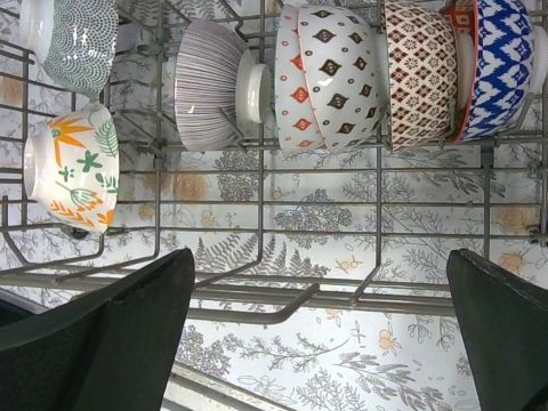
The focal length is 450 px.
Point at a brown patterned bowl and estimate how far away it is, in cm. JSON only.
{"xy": [421, 34], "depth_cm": 28.6}
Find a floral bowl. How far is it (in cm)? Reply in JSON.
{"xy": [71, 166], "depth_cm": 36.1}
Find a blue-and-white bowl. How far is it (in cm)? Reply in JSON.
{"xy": [499, 29], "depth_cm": 26.2}
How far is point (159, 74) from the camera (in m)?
0.476
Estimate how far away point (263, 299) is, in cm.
27.7
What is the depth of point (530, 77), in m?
0.278
